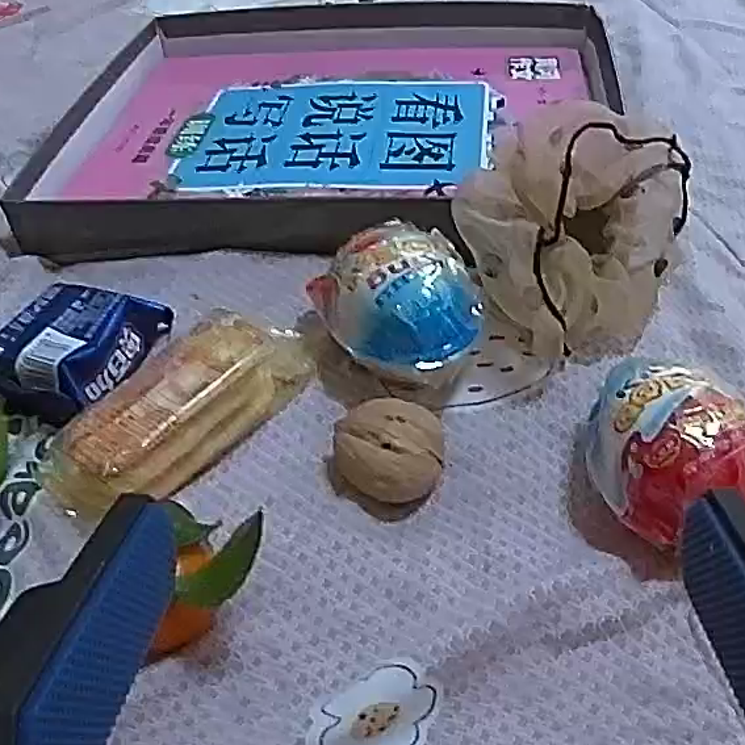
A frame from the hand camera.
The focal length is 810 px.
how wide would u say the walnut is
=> roughly 3.4 cm
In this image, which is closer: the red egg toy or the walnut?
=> the red egg toy
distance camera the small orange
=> roughly 18.3 cm
